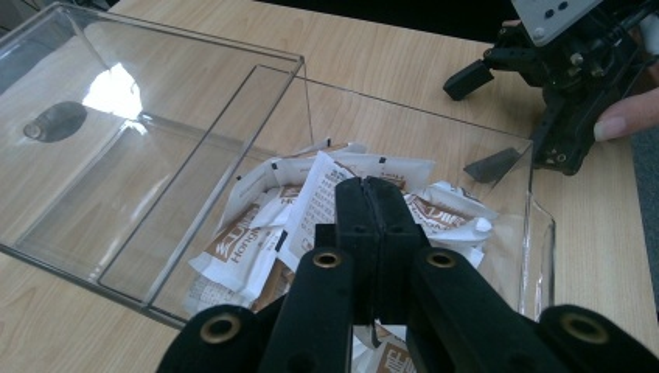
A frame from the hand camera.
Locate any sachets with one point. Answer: (257,240)
